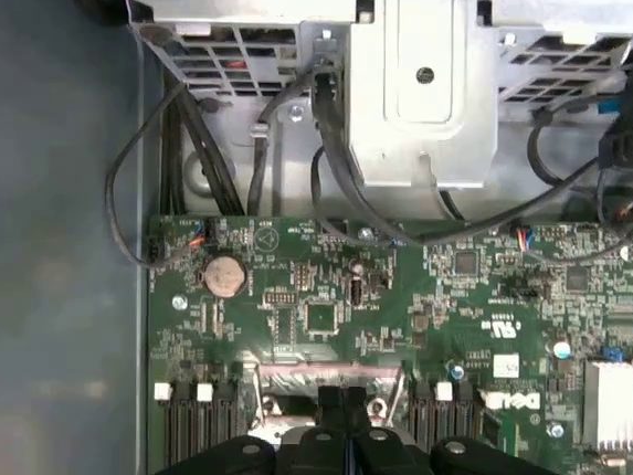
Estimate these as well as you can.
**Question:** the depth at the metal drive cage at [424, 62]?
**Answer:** 14.1 cm

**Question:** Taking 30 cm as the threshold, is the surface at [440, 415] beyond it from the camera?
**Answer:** no

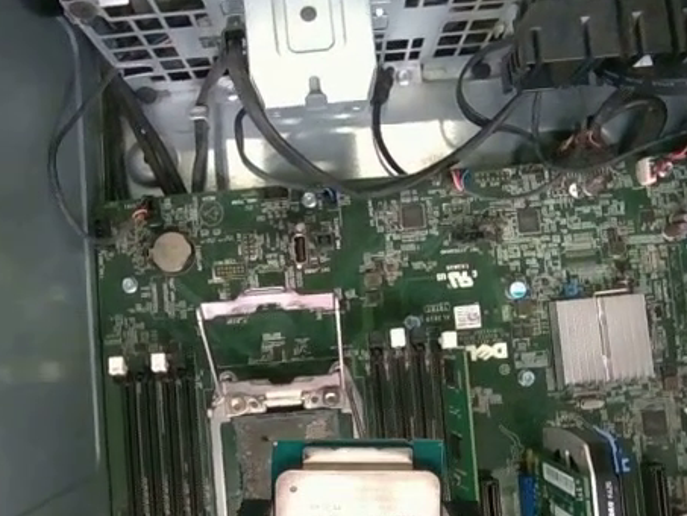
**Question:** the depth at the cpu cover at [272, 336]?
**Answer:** 30.0 cm

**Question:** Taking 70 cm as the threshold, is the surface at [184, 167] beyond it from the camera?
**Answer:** no

